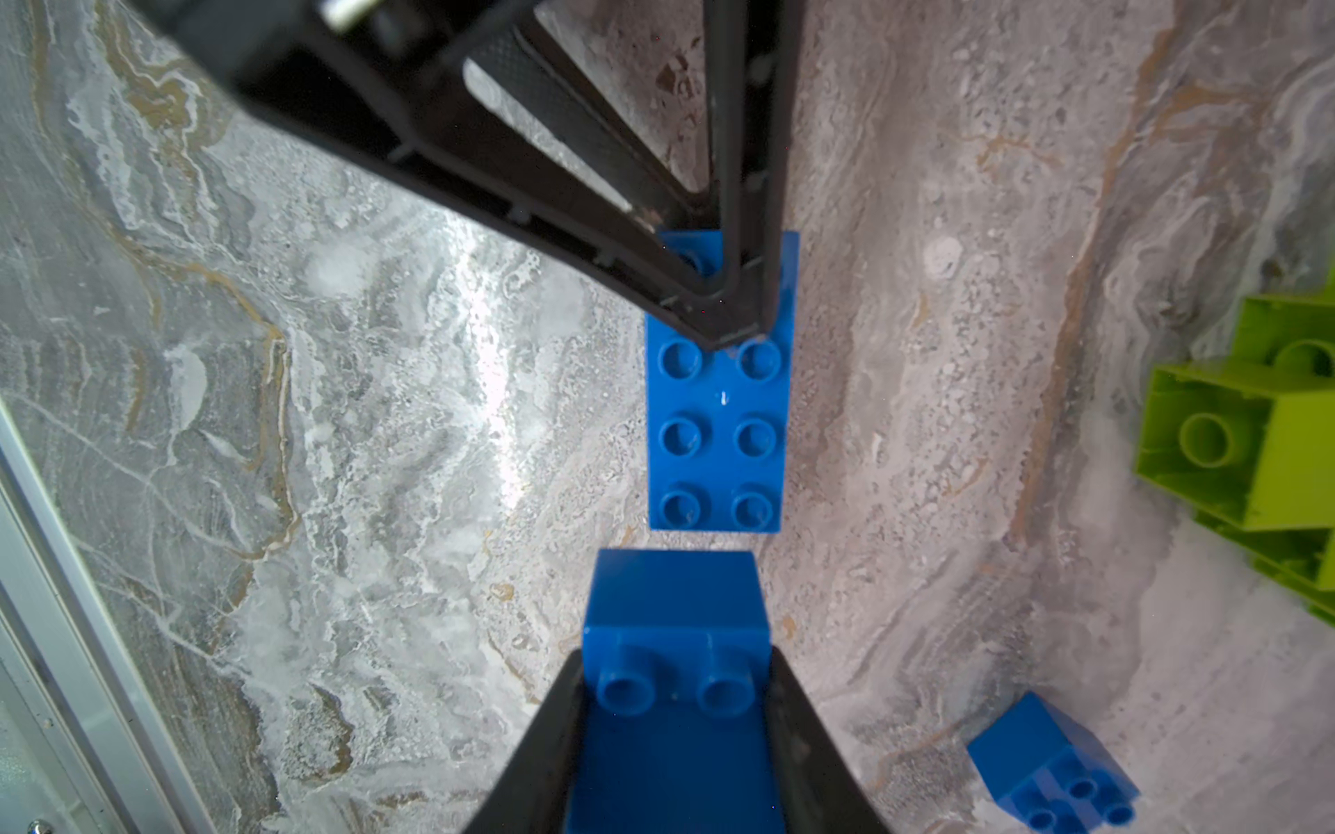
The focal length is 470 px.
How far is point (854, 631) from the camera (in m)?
0.16
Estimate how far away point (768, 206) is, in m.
0.07
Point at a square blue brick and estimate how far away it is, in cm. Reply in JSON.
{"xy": [675, 598], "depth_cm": 8.4}
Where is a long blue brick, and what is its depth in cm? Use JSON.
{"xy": [723, 434], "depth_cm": 10.4}
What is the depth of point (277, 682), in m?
0.19
